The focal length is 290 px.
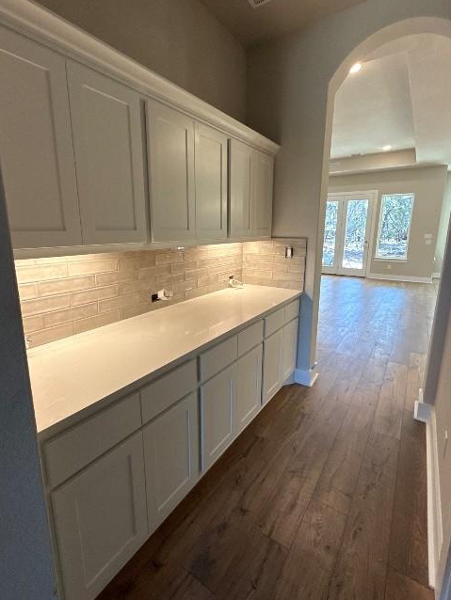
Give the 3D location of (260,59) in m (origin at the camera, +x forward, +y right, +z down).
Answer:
(2.51, 0.31, -2.16)

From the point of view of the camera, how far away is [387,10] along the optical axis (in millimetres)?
1982

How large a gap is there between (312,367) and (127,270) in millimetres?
2027

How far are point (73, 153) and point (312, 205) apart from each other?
196 centimetres

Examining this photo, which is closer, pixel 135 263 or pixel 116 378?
pixel 116 378

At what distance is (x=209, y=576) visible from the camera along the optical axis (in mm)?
1335

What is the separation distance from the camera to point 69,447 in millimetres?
960

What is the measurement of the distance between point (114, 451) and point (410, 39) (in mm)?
3732

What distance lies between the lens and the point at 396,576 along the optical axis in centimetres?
137

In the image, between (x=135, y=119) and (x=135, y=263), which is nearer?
(x=135, y=119)

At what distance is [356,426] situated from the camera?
2.34 meters

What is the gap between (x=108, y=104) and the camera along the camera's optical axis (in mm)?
1229

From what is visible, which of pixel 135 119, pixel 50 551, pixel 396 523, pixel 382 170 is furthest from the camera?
pixel 382 170

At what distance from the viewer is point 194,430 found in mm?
1554

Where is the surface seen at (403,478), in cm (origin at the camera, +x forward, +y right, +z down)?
(188, 110, 110)

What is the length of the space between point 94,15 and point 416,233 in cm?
814

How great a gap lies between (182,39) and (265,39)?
910 millimetres

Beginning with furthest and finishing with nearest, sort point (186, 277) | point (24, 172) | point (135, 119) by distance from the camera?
point (186, 277) → point (135, 119) → point (24, 172)

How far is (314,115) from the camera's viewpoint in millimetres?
2348

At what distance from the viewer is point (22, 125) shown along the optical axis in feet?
3.16

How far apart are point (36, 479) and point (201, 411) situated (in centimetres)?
95

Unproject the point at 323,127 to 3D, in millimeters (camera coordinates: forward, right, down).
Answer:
(2334, 794, -1418)

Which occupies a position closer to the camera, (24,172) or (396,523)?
(24,172)
